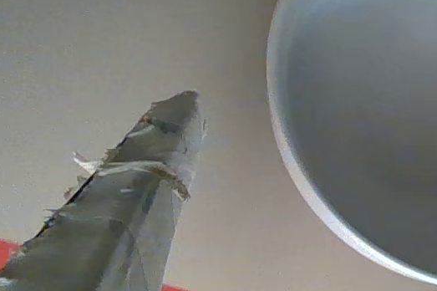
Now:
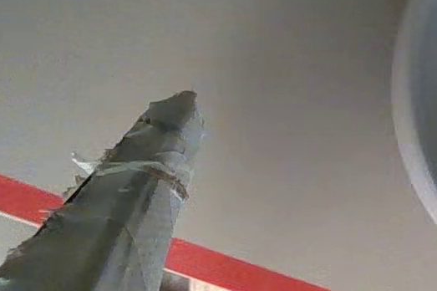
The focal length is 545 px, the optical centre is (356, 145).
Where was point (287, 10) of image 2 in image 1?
[186, 53]
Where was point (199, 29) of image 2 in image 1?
[103, 74]
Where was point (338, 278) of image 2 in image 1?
out of view
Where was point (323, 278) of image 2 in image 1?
out of view
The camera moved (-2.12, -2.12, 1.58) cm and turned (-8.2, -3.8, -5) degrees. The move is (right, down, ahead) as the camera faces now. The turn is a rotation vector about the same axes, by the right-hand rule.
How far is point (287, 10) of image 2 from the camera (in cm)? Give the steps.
In image 1: (186, 53)
Lens distortion: small
Corrected for the turn = (186, 53) rotated by (8.2, 3.8, 5) degrees = (232, -41)
Disparity in x = 232 - 287 = -55 px
Pixels from centre = 232 - 356 = -124 px
Depth = (focal length · move right - pixels from centre · move ahead) / disparity = (545 · (-2.12) - (-124) · 1.58) / (-55) = (-1155.4 - (-195.92)) / (-55) = -959.48 / (-55) = 17.4 cm
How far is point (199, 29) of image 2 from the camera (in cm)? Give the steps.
In image 1: (103, 74)
Lens distortion: small
Corrected for the turn = (103, 74) rotated by (8.2, 3.8, 5) degrees = (149, -25)
Disparity in y = -25 - 29 = -54 px
Pixels from centre = -25 - 145 = -170 px
Depth = (focal length · move down - pixels from centre · move ahead) / disparity = (545 · (-2.12) - (-170) · 1.58) / (-54) = (-1155.4 - (-268.6)) / (-54) = -886.8 / (-54) = 16.4 cm
